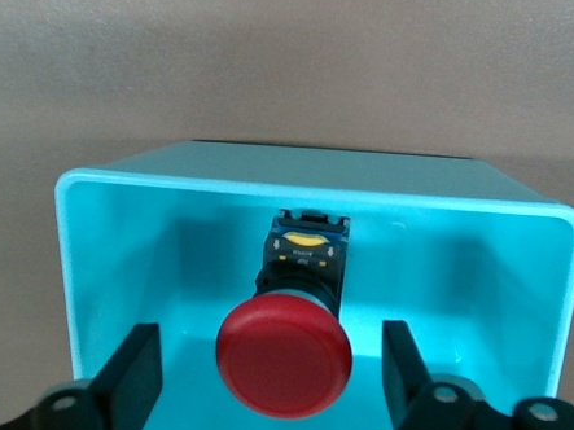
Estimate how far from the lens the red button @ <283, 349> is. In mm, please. roughly 132 mm
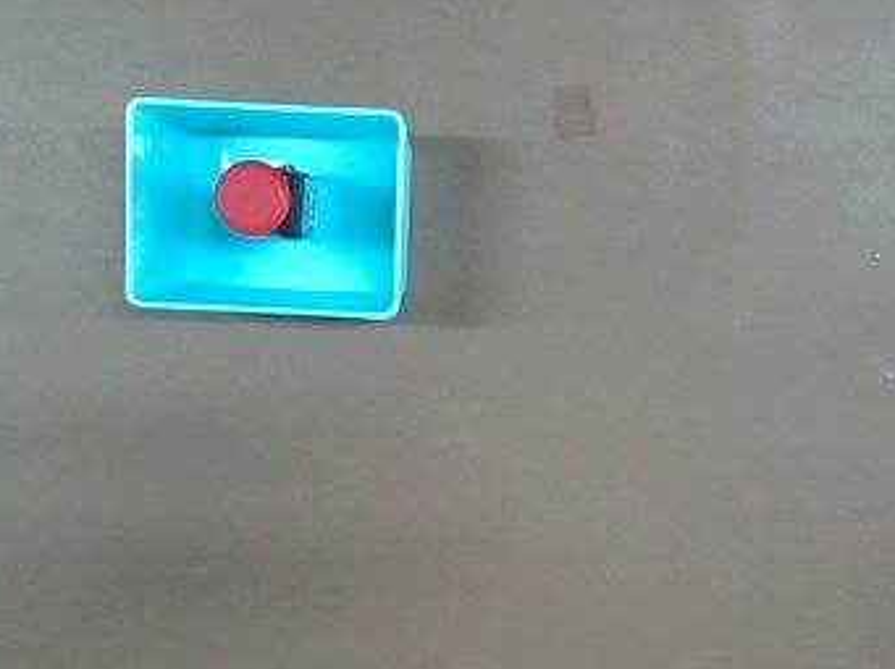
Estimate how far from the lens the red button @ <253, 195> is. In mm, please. roughly 515 mm
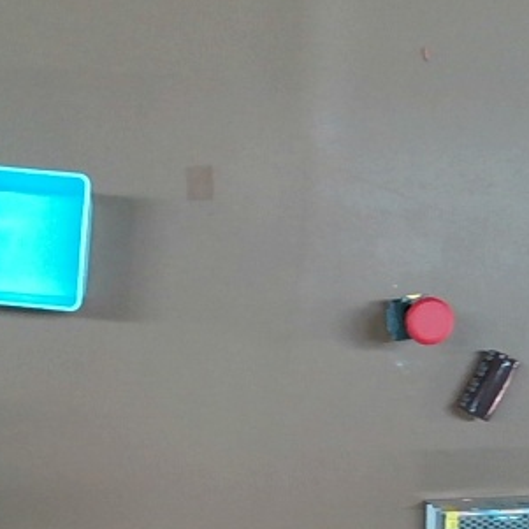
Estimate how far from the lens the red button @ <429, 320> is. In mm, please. roughly 547 mm
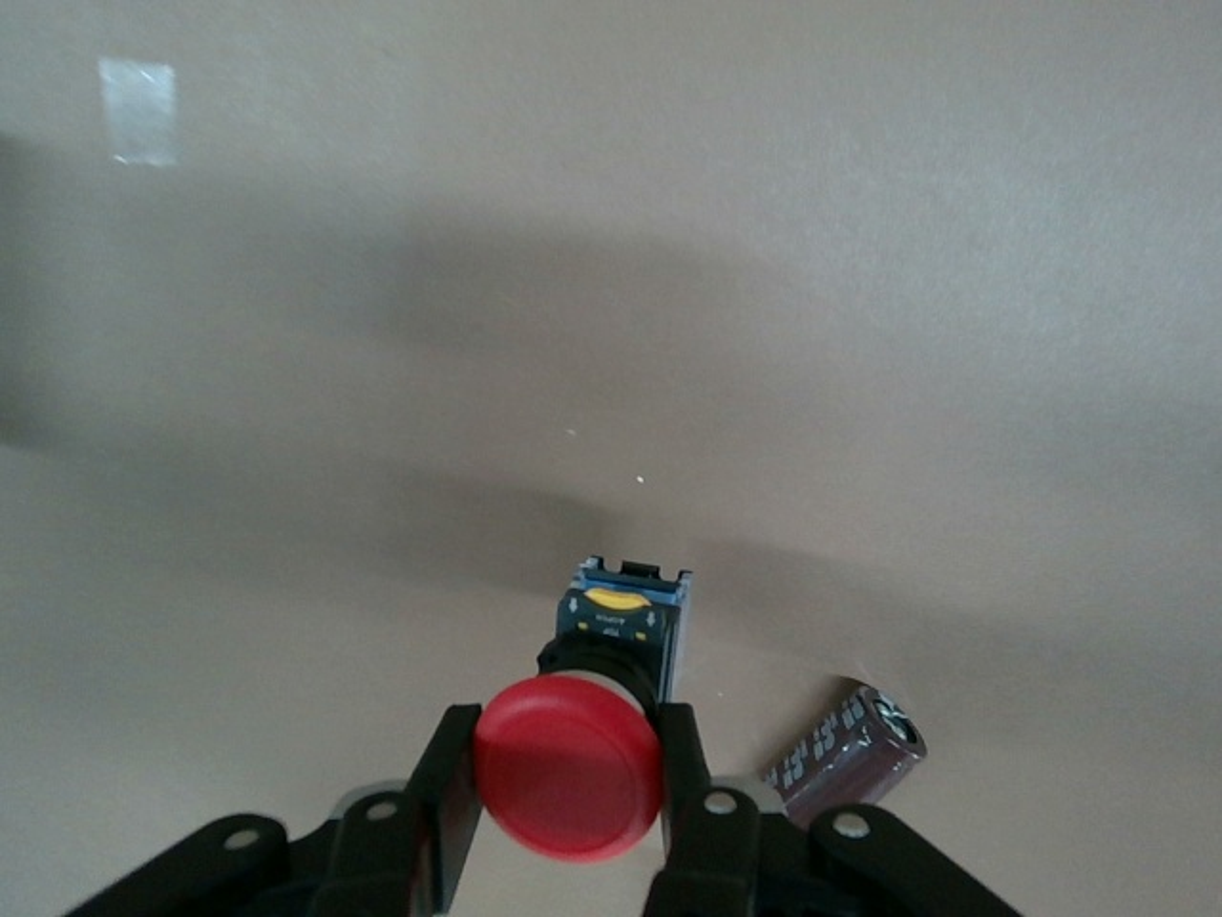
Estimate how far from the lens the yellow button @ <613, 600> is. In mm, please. roughly 174 mm
